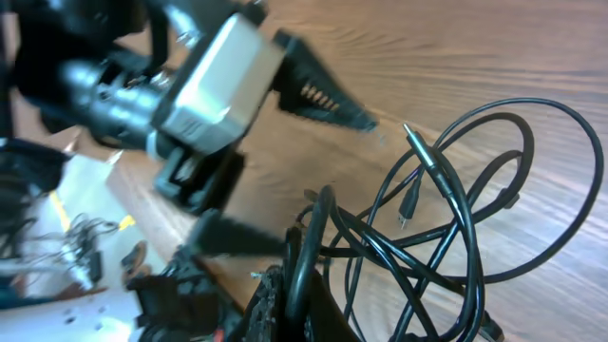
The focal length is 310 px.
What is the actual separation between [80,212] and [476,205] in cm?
305.0

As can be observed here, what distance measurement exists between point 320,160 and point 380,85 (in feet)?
0.477

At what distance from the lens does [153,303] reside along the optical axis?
1.196 ft

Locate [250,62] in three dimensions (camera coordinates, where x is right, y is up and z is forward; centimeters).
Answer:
(-1.8, 3.9, 11.2)

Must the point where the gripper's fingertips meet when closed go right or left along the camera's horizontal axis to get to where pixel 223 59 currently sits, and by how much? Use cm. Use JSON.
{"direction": "left", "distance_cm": 2.6}

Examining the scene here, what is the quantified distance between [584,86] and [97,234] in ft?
9.074

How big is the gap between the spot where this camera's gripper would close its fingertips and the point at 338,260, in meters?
0.347

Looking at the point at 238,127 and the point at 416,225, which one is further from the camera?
the point at 416,225

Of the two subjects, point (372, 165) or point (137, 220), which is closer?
point (372, 165)

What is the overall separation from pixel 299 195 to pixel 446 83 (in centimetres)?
26.4

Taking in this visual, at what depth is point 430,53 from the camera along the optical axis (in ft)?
1.435

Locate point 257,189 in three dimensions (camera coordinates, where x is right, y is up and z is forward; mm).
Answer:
(-75, -35, 536)

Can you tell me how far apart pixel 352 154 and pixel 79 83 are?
35.3cm

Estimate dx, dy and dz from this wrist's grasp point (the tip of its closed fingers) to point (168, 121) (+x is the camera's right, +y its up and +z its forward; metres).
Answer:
(-0.050, 0.053, 0.023)

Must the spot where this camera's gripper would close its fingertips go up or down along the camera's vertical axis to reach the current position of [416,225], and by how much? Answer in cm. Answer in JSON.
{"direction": "down", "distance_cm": 3.5}

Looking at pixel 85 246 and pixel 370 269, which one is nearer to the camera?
pixel 370 269

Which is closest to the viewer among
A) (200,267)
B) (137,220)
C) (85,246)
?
(200,267)

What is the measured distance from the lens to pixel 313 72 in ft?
0.627

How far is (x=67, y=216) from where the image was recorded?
267.3cm

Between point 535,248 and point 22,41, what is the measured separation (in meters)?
0.447

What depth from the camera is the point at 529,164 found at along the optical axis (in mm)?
332

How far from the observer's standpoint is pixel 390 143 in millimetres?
432

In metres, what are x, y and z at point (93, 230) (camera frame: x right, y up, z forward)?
(-1.602, -0.470, 2.359)

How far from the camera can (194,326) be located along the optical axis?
413 millimetres

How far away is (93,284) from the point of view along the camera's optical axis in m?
2.121

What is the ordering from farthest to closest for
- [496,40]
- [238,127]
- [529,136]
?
[496,40], [529,136], [238,127]

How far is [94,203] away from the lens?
2478 millimetres
